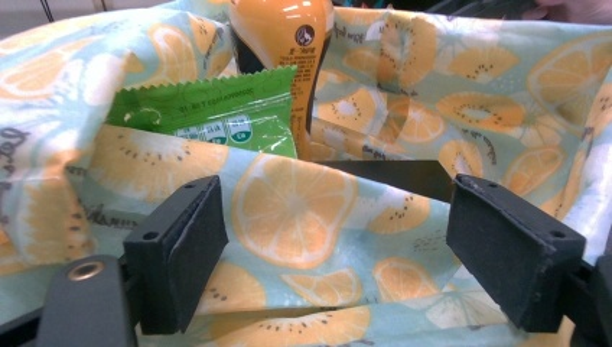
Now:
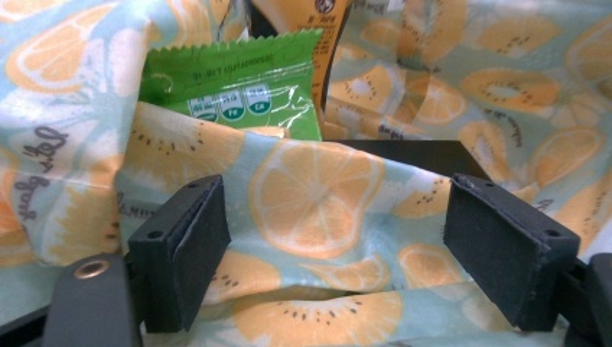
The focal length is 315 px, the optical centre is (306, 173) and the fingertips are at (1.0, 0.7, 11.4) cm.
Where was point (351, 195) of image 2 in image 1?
[327, 211]
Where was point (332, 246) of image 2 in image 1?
[308, 258]
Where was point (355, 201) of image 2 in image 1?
[331, 217]
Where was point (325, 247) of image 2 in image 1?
[302, 259]
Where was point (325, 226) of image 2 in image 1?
[301, 239]
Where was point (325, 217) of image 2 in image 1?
[301, 230]
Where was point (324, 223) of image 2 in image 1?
[300, 236]
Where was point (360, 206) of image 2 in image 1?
[336, 221]
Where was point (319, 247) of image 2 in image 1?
[296, 259]
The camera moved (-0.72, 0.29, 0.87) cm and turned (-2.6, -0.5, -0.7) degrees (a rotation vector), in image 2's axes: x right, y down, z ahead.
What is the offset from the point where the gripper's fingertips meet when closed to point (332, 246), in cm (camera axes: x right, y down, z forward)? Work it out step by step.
Same point in image 1: (308, 258)
Lens distortion: small
Corrected for the turn = (308, 258) rotated by (2.6, 0.5, 0.7) degrees = (310, 243)
Disparity in x = 310 − 332 = -22 px
Pixels from centre = 310 − 306 = 4 px
Depth = (focal length × move right − pixels from centre × move ahead) / disparity = (315 × (-0.72) − 4 × 0.87) / (-22) = (-226.8 − 3.48) / (-22) = -230.28 / (-22) = 10.5 cm
Right of the camera = (x − centre x) × depth / focal length = (332 − 306) × 10.5 / 315 = 0.9 cm
Down from the camera = (y − centre y) × depth / focal length = (246 − 173) × 10.5 / 315 = 2.4 cm
From the fingertips = (right, down, depth) − fingertips = (0.9, 2.4, 10.5) − (1.0, 0.7, 11.4) = (-0.1, 1.7, -0.9) cm
Between the fingers? maybe
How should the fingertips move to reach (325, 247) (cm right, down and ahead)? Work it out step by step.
Same point in image 1: (302, 259)
Lens distortion: small
Corrected for the turn = (302, 259) rotated by (2.6, 0.5, 0.7) degrees = (304, 244)
Disparity in x = 304 − 325 = -21 px
Pixels from centre = 304 − 306 = -2 px
Depth = (focal length × move right − pixels from centre × move ahead) / disparity = (315 × (-0.72) − (-2) × 0.87) / (-21) = (-226.8 − (-1.74)) / (-21) = -225.06 / (-21) = 10.7 cm
Right of the camera = (x − centre x) × depth / focal length = (325 − 306) × 10.7 / 315 = 0.6 cm
Down from the camera = (y − centre y) × depth / focal length = (247 − 173) × 10.7 / 315 = 2.5 cm
From the fingertips = (right, down, depth) − fingertips = (0.6, 2.5, 10.7) − (1.0, 0.7, 11.4) = (-0.4, 1.8, -0.7) cm
Between the fingers? maybe
